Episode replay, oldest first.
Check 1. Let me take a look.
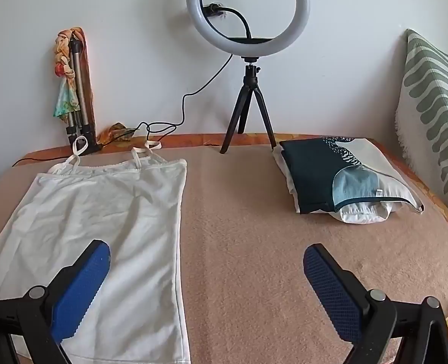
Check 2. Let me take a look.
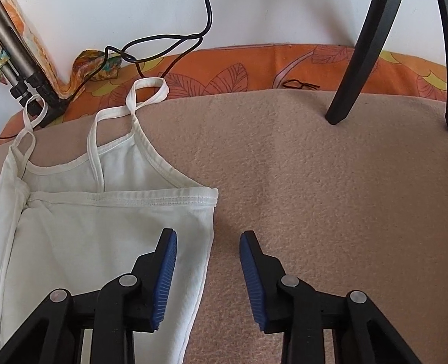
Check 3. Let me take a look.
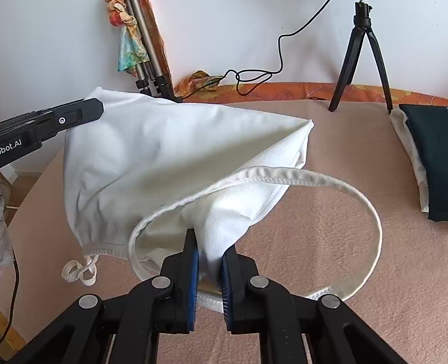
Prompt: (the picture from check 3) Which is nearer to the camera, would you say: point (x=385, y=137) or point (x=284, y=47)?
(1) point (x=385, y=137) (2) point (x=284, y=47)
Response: 1

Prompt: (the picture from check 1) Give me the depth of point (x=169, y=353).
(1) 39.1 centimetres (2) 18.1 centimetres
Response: 2

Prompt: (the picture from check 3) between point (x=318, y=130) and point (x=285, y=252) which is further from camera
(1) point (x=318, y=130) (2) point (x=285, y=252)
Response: 1

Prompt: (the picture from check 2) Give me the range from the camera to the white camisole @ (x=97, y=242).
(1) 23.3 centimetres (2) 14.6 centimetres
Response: 2

